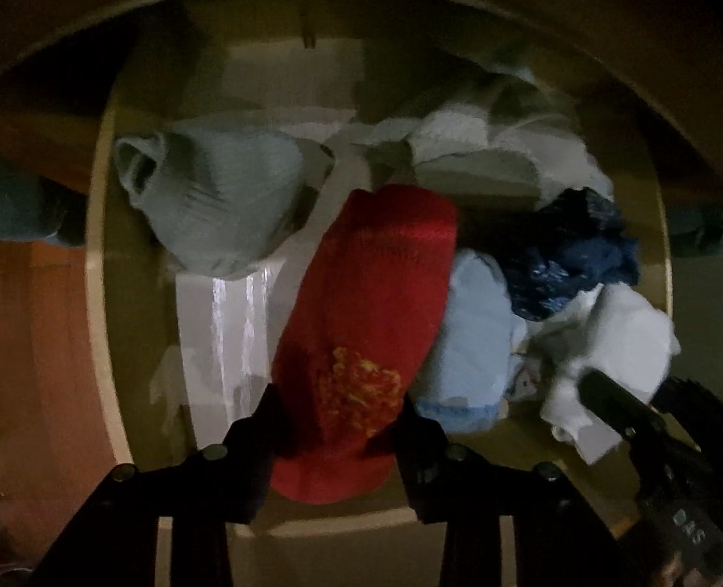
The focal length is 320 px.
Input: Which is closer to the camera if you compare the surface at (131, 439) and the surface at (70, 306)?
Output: the surface at (131, 439)
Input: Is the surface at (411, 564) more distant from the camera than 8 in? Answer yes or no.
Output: no
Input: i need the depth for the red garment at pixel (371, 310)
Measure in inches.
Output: 3.6 in
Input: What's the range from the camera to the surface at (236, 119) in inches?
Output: 6.2 in
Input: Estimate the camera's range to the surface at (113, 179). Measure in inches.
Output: 4.2 in
